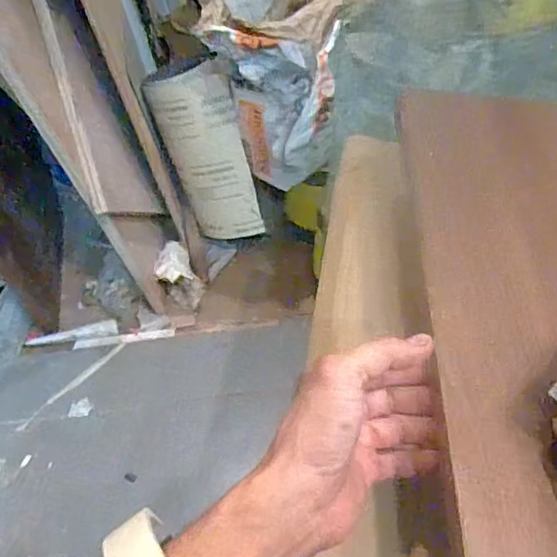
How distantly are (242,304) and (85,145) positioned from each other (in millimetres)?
467

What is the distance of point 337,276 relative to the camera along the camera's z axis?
510 millimetres

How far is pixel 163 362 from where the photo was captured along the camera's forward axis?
965 millimetres

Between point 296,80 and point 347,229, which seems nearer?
point 347,229

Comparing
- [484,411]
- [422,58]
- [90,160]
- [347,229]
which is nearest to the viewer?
[484,411]

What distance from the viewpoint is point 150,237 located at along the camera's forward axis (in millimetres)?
1068

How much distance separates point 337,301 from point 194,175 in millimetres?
695

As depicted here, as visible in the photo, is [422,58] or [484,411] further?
[422,58]

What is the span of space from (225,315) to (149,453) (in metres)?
0.331

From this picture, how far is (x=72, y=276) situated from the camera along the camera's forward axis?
1.132 meters

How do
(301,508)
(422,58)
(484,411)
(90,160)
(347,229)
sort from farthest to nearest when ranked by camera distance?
1. (422,58)
2. (90,160)
3. (347,229)
4. (484,411)
5. (301,508)

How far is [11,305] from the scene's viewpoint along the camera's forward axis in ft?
3.430

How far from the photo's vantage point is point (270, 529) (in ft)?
0.903

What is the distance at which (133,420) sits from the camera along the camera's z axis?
922mm

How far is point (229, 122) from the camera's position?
1.067m

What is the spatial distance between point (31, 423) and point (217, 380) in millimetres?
310

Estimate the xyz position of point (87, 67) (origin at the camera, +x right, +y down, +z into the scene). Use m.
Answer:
(-0.309, -0.341, 0.916)

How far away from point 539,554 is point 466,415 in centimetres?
7.4

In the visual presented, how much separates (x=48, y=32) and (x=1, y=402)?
0.597m

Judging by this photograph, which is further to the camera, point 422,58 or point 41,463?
point 422,58

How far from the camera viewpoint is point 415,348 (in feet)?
1.037

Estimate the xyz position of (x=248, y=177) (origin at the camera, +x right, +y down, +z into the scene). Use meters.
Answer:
(-0.059, -0.196, 1.097)

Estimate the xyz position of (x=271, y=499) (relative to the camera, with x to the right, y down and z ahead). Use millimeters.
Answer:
(-3, 108, 277)
